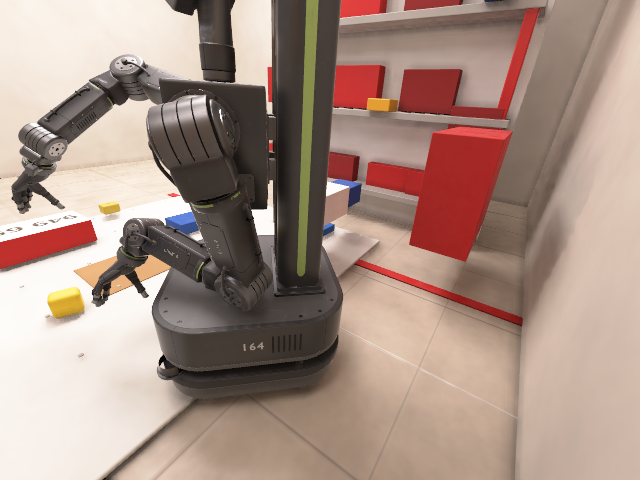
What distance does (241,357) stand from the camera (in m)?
0.617

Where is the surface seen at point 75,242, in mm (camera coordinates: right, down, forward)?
(-1118, 11, 1299)

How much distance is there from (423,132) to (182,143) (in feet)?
5.004

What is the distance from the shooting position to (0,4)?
2033mm

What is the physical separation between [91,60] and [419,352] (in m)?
3.456

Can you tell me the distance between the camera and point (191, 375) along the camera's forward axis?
25.12 inches

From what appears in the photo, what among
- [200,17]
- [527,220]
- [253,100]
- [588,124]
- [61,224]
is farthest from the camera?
[527,220]

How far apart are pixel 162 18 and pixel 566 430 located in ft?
13.257

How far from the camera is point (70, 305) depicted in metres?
0.909

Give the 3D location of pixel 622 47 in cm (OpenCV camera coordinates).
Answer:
(102.0, -64.9, 95.8)

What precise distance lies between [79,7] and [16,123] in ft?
3.595

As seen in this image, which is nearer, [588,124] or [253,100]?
[253,100]

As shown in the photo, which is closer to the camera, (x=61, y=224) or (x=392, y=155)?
(x=61, y=224)

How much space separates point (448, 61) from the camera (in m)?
1.426

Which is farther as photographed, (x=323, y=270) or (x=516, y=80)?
(x=516, y=80)

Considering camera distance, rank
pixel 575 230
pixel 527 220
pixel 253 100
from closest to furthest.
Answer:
pixel 253 100 → pixel 575 230 → pixel 527 220

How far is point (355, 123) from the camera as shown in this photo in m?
1.808

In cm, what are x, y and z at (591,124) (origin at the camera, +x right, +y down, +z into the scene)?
(97.7, -41.6, 102.2)

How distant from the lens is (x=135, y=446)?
599 millimetres

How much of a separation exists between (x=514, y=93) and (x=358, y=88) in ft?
2.558

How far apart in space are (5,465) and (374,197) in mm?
1823

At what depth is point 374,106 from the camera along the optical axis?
59.84 inches

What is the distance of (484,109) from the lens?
1.285m
